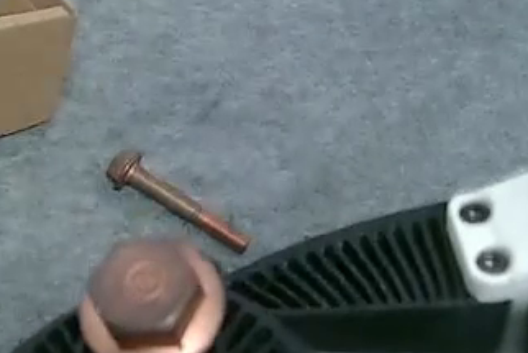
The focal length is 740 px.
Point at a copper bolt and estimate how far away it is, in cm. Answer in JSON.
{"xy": [127, 169], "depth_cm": 34.8}
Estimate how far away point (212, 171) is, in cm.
38.3
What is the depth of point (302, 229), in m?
0.374
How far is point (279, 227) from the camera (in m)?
0.370
